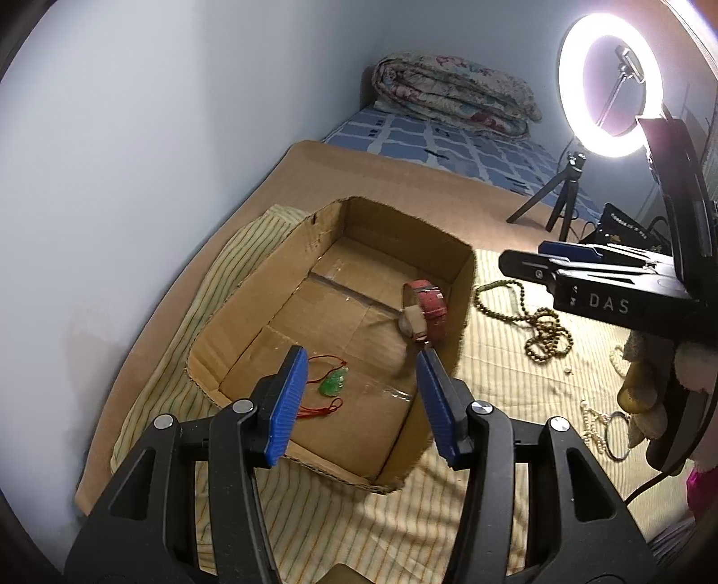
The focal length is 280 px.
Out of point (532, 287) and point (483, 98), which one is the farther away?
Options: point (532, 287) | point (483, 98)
point (483, 98)
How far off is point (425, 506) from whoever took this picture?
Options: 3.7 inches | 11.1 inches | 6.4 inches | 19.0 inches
6.4 inches
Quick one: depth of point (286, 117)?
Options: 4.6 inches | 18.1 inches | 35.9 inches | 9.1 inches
18.1 inches
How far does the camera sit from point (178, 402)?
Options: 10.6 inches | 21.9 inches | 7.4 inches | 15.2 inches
7.4 inches
